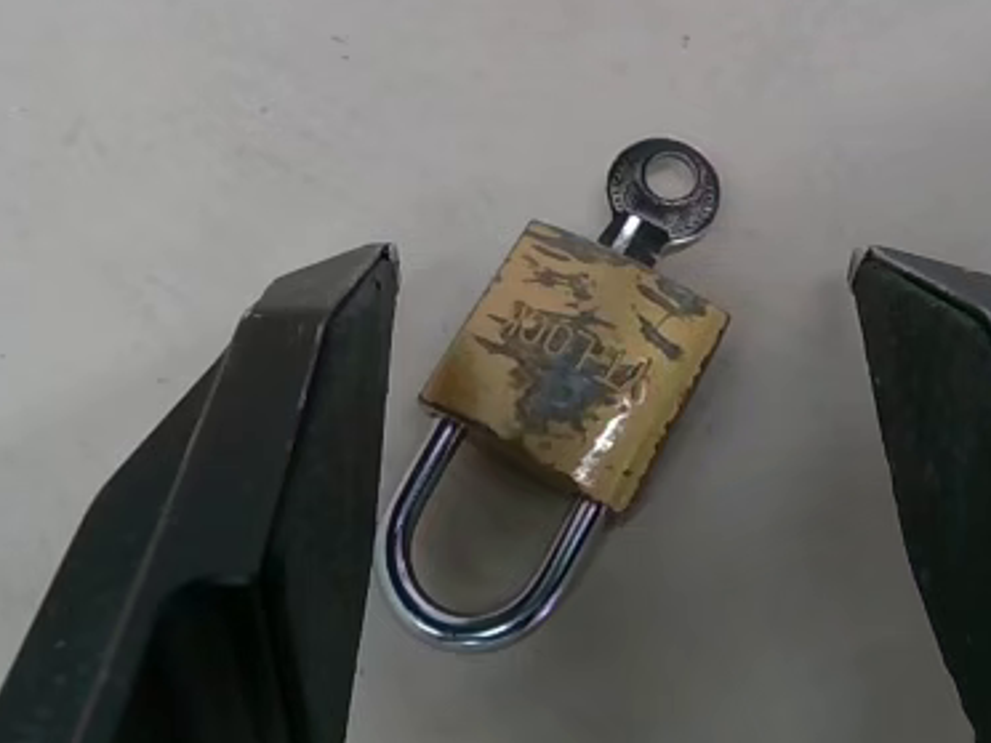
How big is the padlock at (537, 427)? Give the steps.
Actual size: about 5.9 cm
Opposite edges: (415, 633), (701, 155)
Apparent size = sqrt((701 - 415)^2 + (633 - 155)^2) = 557 px
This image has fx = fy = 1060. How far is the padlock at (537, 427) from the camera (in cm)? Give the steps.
Depth = focal length * actual size / apparent size = 1060 * 5.9 / 557 = 11.2 cm
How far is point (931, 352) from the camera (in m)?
0.09
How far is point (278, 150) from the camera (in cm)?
13.1
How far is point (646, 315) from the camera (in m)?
0.10
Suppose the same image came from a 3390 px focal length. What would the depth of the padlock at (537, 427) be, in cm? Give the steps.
Depth = focal length * actual size / apparent size = 3390 * 5.9 / 557 = 35.9 cm
